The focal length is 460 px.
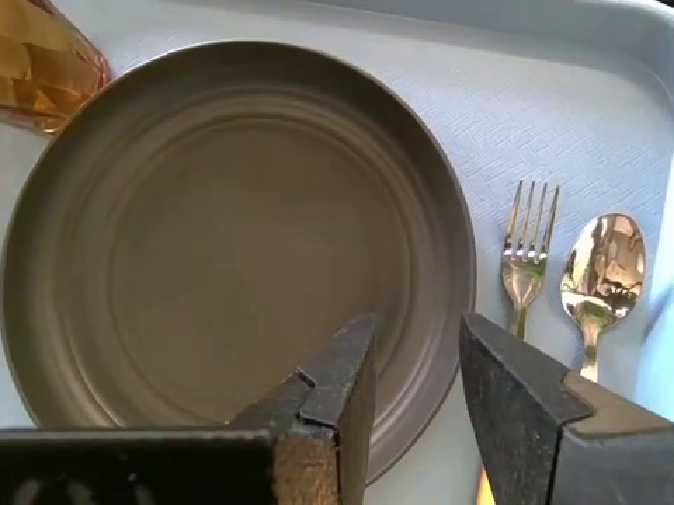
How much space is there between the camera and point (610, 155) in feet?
0.81

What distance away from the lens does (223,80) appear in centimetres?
26.7

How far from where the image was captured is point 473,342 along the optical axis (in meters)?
0.09

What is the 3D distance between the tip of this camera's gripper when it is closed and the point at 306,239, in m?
0.16

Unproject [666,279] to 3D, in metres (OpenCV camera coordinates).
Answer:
(0.177, 0.015, 0.227)

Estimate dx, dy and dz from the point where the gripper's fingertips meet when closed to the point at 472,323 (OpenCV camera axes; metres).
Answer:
(0.009, -0.003, -0.011)

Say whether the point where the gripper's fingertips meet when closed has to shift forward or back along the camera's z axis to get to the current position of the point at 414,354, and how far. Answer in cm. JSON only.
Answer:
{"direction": "forward", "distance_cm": 13.1}

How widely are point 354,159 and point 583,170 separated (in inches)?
5.17

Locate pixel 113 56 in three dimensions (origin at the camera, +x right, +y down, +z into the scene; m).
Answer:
(-0.146, -0.128, 0.311)

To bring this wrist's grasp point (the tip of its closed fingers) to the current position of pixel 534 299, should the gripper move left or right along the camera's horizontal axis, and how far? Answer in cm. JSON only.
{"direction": "right", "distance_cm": 9.0}

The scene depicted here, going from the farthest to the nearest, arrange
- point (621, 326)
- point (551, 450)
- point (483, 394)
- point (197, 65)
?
point (197, 65)
point (621, 326)
point (483, 394)
point (551, 450)

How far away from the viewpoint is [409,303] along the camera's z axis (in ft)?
0.81

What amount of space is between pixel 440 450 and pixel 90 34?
0.34m

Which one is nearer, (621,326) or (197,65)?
(621,326)

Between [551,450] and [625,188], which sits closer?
[551,450]

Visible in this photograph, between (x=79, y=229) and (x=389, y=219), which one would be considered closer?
(x=389, y=219)

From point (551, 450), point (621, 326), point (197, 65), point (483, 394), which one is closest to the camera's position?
point (551, 450)

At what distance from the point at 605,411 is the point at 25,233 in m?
0.30

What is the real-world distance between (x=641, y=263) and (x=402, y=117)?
146mm

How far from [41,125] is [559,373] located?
31.0 centimetres

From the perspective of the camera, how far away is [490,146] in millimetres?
259

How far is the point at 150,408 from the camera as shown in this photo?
265 mm

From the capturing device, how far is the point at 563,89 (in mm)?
255

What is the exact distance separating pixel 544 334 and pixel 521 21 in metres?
0.18

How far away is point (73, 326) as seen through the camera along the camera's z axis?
0.896ft

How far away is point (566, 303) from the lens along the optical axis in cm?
23.7

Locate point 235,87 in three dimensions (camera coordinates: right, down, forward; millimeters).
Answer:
(-58, -95, 269)
